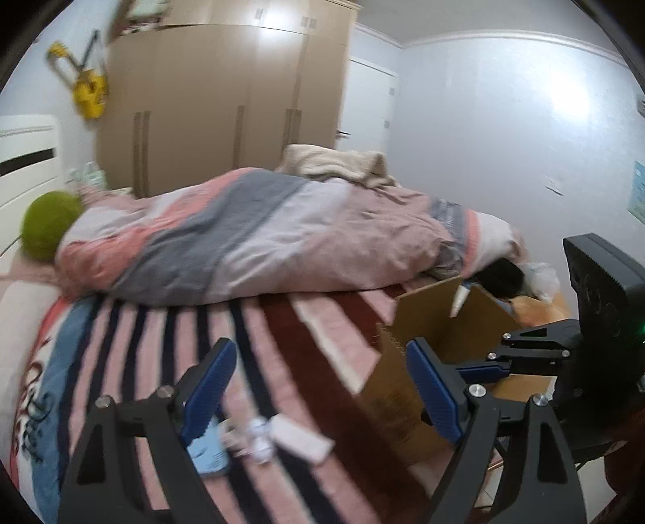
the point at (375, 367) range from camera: 11.0 in
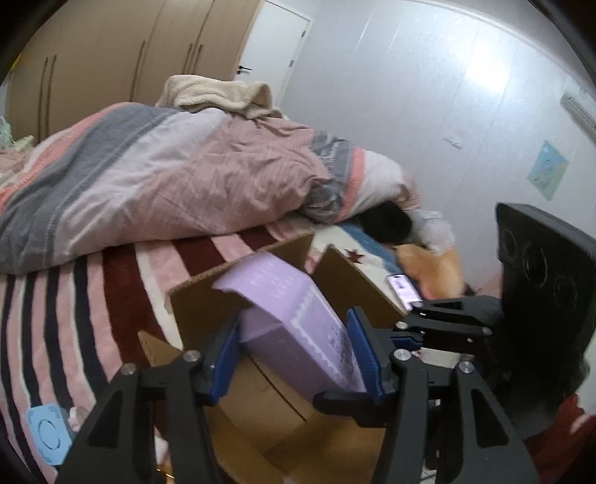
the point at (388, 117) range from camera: 67.7 in
